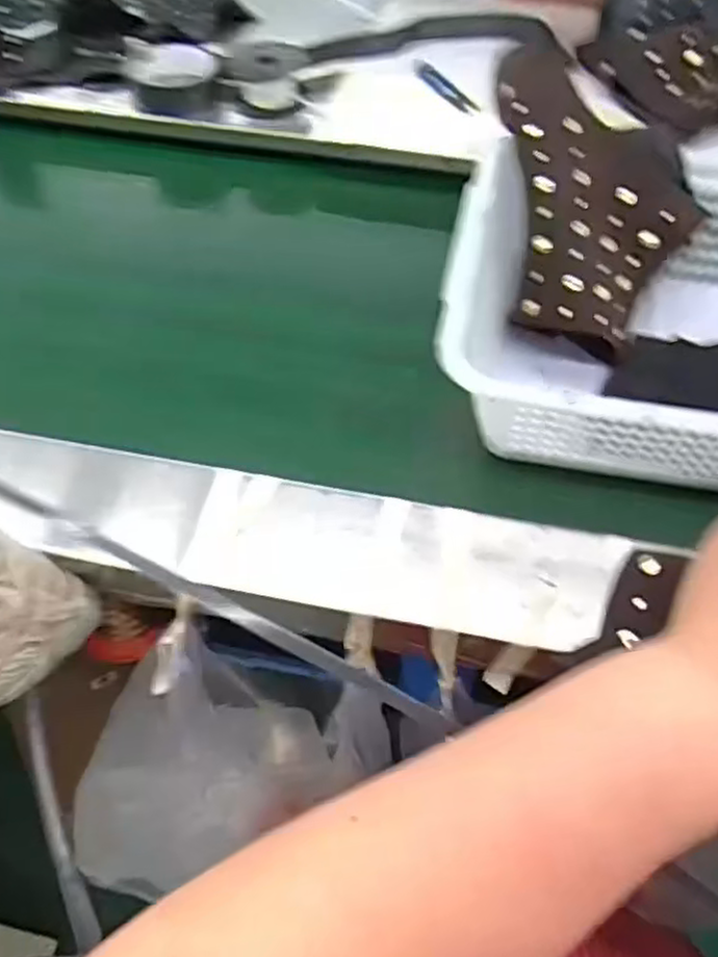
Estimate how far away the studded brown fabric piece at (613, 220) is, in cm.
61.1
